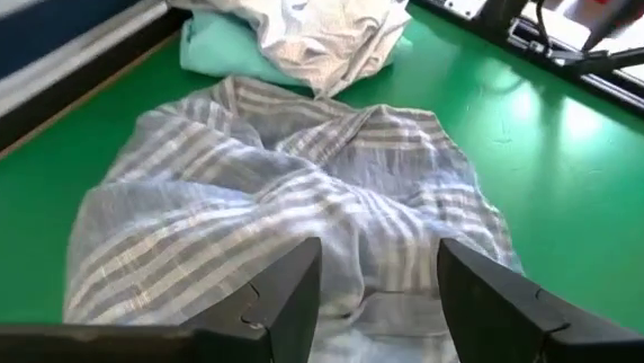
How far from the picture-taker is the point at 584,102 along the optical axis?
54.4 cm

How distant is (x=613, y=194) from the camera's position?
459 mm

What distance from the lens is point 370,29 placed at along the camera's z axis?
1.498 feet

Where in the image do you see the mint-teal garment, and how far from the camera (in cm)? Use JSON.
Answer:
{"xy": [225, 52], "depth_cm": 44.0}

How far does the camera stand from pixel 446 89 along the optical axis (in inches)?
20.23

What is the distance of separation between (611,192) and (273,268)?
1.787ft

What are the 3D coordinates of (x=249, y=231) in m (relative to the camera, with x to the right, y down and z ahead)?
(-0.050, 0.035, 0.254)

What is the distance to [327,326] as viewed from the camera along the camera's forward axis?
25.5cm

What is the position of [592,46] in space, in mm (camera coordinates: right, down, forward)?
(403, -200, 528)

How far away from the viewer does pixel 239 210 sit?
0.903 feet

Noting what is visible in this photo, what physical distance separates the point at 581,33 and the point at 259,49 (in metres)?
0.511

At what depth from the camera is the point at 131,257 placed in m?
0.248

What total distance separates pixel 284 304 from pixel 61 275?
346 millimetres

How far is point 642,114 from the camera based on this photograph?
530 mm

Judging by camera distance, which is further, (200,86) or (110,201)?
(200,86)

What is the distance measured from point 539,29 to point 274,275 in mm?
631

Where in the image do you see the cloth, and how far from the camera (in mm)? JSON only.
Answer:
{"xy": [377, 271], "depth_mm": 285}

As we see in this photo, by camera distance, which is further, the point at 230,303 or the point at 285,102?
the point at 285,102

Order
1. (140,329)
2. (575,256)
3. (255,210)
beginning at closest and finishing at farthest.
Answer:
1. (140,329)
2. (255,210)
3. (575,256)
